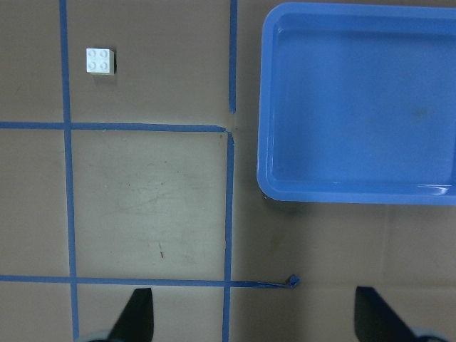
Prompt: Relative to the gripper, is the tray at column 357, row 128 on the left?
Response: No

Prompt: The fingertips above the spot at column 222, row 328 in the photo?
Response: Yes

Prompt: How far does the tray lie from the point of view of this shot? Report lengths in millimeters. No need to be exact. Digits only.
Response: 483

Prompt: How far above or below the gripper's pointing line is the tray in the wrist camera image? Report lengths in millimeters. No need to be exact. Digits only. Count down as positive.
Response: -84

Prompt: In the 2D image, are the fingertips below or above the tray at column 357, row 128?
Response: Below

